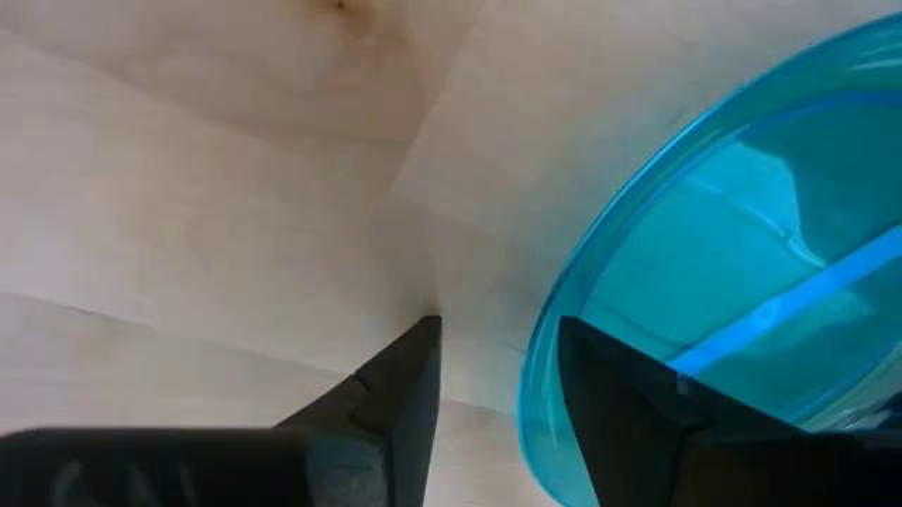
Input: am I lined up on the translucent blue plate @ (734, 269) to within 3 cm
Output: No.
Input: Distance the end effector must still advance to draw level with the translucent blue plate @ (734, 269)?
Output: 0.9 cm.
